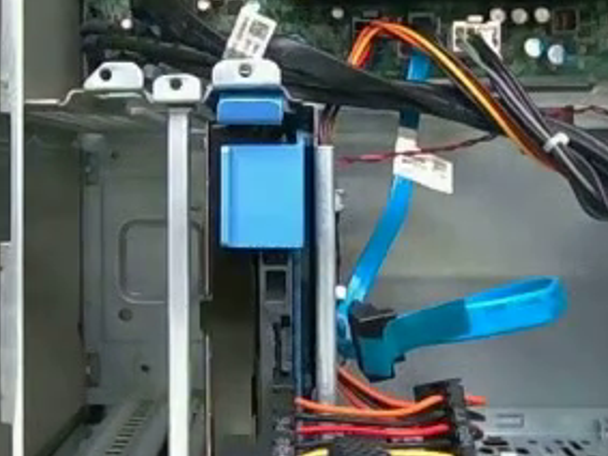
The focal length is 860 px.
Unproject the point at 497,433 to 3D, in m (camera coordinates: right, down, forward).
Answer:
(0.081, 0.085, 0.373)

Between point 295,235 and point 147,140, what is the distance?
16.8 cm

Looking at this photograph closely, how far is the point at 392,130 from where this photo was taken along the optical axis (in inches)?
12.30

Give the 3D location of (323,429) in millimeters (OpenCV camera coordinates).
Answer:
(5, 50, 221)

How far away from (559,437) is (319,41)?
193 millimetres

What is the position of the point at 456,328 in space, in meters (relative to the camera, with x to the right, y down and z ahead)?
(0.043, 0.028, 0.250)

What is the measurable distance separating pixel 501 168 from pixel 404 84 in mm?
93

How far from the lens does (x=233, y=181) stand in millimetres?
215

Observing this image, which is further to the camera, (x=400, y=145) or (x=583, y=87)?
(x=583, y=87)

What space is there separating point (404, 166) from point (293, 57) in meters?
0.057

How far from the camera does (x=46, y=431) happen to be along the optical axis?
28.5 centimetres

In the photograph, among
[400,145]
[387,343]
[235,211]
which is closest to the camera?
[235,211]

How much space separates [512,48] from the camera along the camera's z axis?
0.351 meters

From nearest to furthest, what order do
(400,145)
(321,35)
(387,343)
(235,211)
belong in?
(235,211), (387,343), (400,145), (321,35)

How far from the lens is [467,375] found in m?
0.381

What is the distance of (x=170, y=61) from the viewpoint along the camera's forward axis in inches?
11.87

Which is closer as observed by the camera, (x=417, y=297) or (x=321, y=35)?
(x=321, y=35)

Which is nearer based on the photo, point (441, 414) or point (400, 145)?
point (441, 414)

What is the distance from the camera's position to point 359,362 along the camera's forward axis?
0.273 m

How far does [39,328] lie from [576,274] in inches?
8.89

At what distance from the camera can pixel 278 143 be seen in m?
0.220

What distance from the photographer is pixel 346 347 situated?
27.7cm

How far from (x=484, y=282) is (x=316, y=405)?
17.6 cm
